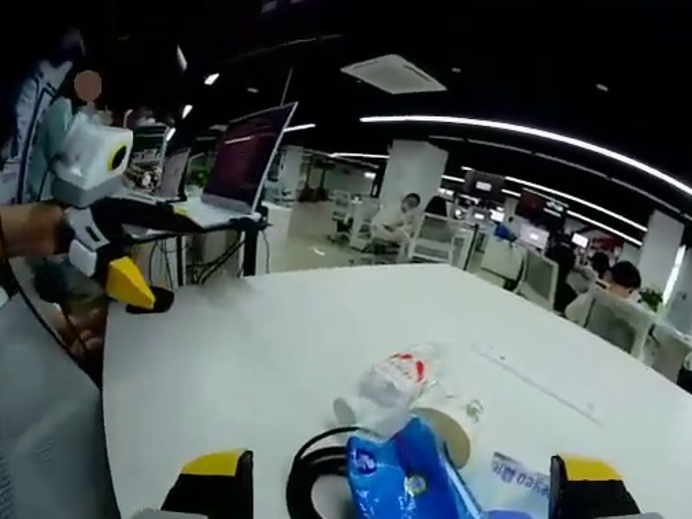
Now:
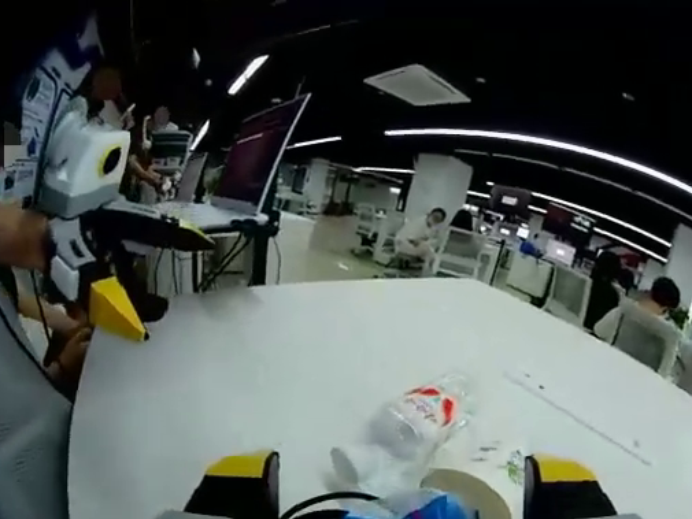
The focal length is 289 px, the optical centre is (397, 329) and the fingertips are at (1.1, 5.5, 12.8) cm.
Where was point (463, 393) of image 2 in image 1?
[433, 359]
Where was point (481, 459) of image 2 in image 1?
[447, 403]
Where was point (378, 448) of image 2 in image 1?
[367, 399]
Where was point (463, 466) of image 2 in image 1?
[433, 406]
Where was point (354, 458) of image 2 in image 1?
[351, 405]
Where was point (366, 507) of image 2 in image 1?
[362, 434]
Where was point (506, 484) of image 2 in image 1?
[465, 419]
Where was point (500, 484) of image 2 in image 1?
[461, 418]
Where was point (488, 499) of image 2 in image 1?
[453, 430]
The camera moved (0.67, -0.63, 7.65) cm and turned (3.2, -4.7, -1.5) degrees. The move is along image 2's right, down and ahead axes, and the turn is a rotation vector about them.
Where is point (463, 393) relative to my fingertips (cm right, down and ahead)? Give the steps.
In image 1: (433, 359)
Lens distortion: too large to triangulate
Estimated depth ≈ 27.9 cm
Right of the camera ≈ 6.6 cm
Down from the camera ≈ 6.4 cm
Offset = (right, down, depth) − fingertips = (6.6, 6.4, 27.9) − (1.1, 5.5, 12.8) = (5.5, 0.9, 15.1) cm
Is that point where the fingertips would close? no
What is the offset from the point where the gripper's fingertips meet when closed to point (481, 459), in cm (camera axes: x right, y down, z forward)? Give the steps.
In image 1: (447, 403)
Lens distortion: too large to triangulate
Estimated depth ≈ 19.0 cm
Right of the camera ≈ 6.1 cm
Down from the camera ≈ 9.5 cm
Offset = (right, down, depth) − fingertips = (6.1, 9.5, 19.0) − (1.1, 5.5, 12.8) = (5.0, 4.0, 6.2) cm
Is that point where the fingertips would close? no
